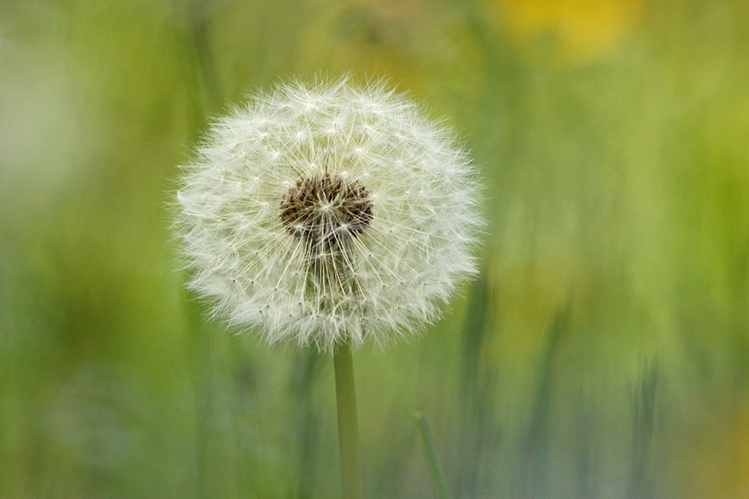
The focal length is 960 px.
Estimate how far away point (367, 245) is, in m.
0.14
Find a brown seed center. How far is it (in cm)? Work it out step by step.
Location: (326, 211)
Edge pixels: (280, 214), (373, 208)
Size in the image = √((373 − 280)² + (214 − 208)²) = 93 px
Real size ≈ 1.3 cm
Distance = focal length × real size / size in the image = 960 × 1.3 / 93 = 13.4 cm
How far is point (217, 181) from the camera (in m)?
0.15
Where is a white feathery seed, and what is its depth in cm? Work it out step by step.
Location: (328, 217)
Edge pixels: (175, 223), (477, 214)
Size in the image = √((477 − 175)² + (223 − 214)²) = 302 px
Real size ≈ 4.6 cm
Distance = focal length × real size / size in the image = 960 × 4.6 / 302 = 14.6 cm
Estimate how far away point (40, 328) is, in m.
0.19
